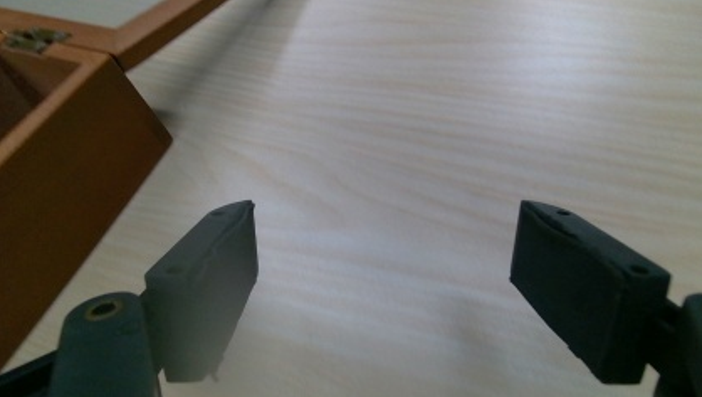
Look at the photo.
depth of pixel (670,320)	6 cm
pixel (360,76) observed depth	20 cm
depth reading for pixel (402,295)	14 cm
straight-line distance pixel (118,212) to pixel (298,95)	10 cm
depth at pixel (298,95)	19 cm
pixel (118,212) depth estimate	16 cm
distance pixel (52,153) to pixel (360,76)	14 cm
